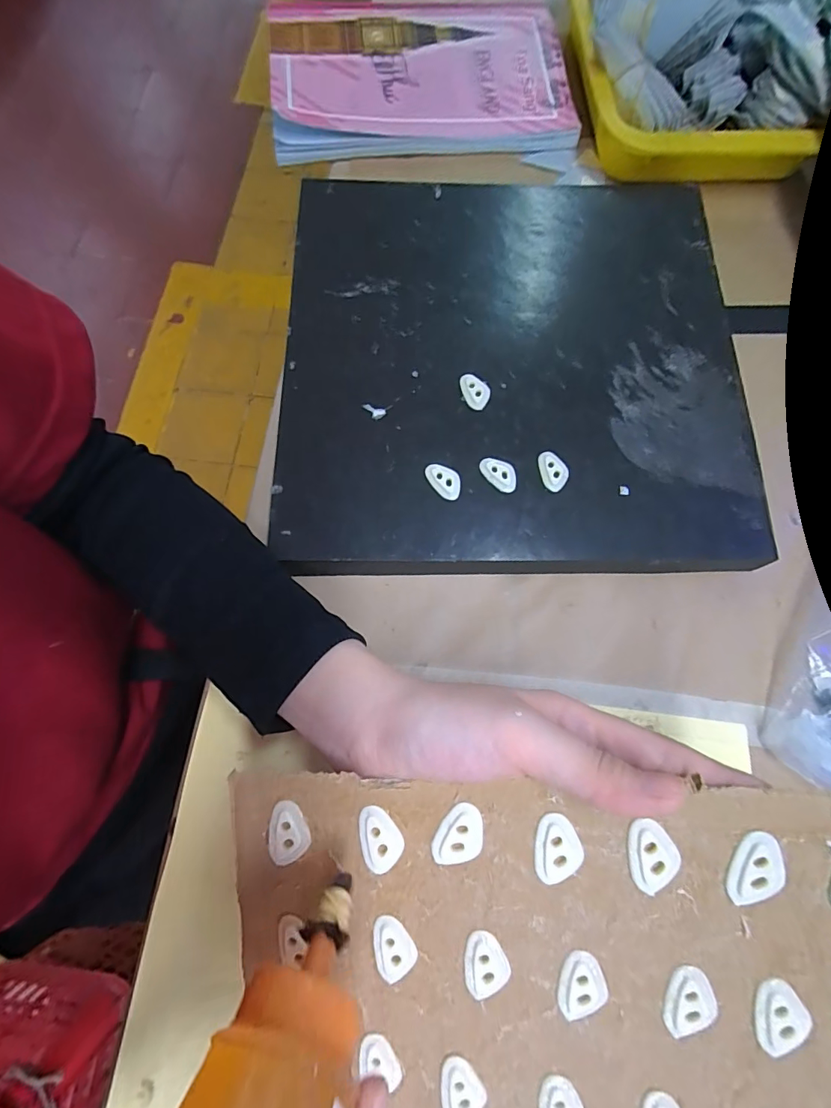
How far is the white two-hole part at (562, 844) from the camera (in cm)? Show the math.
Edges: (556, 813), (556, 885)
True size ≈ 2.6 cm
Apparent size = 885 − 813 = 72 px
Focal length ≈ 460 px
Distance from the camera = focal length × true size ÷ apparent size = 460 × 2.6 ÷ 72 = 16.6 cm
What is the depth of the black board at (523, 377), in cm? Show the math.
Edges: (276, 431), (754, 431)
True size ≈ 32.9 cm
Apparent size = 754 − 276 = 478 px
Distance from the camera = focal length × true size ÷ apparent size = 460 × 32.9 ÷ 478 = 31.7 cm
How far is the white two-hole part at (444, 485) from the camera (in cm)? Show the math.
Edges: (427, 465), (457, 498)
True size ≈ 2.8 cm
Apparent size = √((457 − 427)² + (498 − 465)²) = 45 px
Distance from the camera = focal length × true size ÷ apparent size = 460 × 2.8 ÷ 45 = 28.6 cm
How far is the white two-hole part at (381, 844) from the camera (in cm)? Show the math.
Edges: (375, 805), (386, 874)
True size ≈ 2.7 cm
Apparent size = √((386 − 375)² + (874 − 805)²) = 70 px
Distance from the camera = focal length × true size ÷ apparent size = 460 × 2.7 ÷ 70 = 17.7 cm
